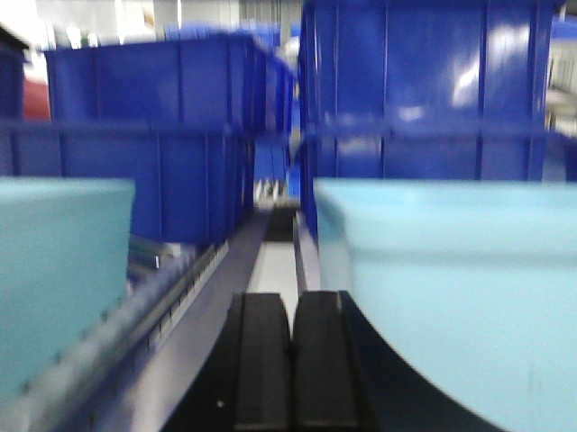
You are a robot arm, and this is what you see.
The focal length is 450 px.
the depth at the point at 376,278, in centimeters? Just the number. 15.9
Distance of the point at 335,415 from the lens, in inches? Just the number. 2.9
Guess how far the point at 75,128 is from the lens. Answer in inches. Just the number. 22.6
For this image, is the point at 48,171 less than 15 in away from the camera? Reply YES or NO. NO
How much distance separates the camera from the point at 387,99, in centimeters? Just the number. 61.1
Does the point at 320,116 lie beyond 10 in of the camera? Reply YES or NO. YES
